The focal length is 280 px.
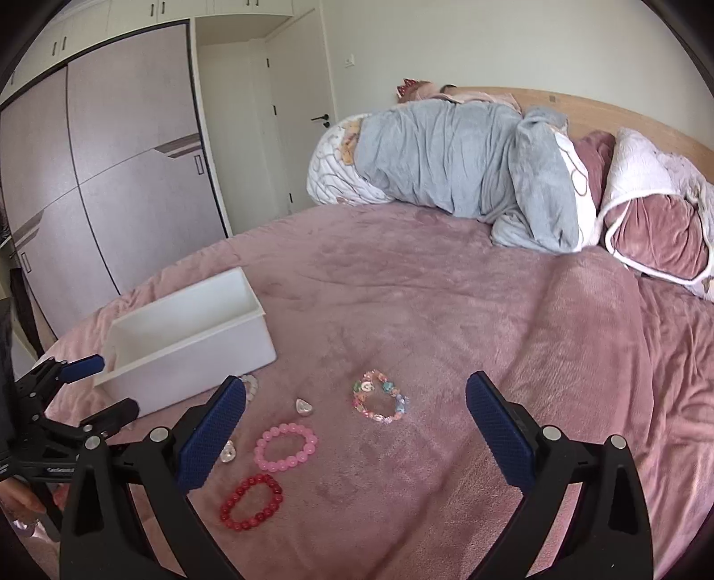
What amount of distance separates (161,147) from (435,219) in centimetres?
173.6

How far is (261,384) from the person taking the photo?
1.187 feet

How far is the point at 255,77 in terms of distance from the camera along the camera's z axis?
1888 millimetres

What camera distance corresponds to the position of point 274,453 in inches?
10.37

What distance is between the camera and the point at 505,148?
0.626 m

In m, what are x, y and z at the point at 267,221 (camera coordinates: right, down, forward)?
(-0.937, -0.789, 2.701)

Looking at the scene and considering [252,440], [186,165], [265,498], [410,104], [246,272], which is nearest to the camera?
[265,498]

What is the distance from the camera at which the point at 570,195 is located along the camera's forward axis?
45.6cm

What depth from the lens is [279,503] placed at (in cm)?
20.4

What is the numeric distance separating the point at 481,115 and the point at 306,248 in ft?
2.346

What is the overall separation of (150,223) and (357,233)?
151.1 centimetres

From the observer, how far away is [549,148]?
1.554 ft

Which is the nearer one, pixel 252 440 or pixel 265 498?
pixel 265 498

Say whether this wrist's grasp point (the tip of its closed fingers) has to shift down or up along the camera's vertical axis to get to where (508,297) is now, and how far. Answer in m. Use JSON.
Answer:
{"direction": "up", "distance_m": 0.035}

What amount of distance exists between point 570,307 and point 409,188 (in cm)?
69.3

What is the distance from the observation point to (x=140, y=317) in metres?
0.388

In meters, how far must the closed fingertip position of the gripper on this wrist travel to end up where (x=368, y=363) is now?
0.246

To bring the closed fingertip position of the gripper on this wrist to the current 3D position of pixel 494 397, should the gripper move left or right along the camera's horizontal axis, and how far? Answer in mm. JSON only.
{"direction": "right", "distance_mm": 47}

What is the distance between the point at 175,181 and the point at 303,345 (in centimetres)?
172.4

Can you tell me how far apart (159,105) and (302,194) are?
164.6 centimetres

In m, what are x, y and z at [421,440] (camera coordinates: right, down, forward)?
(0.067, 0.150, 0.252)

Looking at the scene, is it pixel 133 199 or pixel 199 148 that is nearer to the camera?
pixel 133 199

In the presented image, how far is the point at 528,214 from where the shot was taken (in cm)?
54.7

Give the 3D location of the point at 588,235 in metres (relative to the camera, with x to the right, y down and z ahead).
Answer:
(0.572, -0.150, 0.482)

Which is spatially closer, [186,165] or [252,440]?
[252,440]

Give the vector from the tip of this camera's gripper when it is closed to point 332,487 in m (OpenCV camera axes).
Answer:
(-0.024, 0.147, 0.087)

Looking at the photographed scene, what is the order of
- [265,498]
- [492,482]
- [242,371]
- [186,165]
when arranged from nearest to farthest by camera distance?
[492,482] < [265,498] < [242,371] < [186,165]
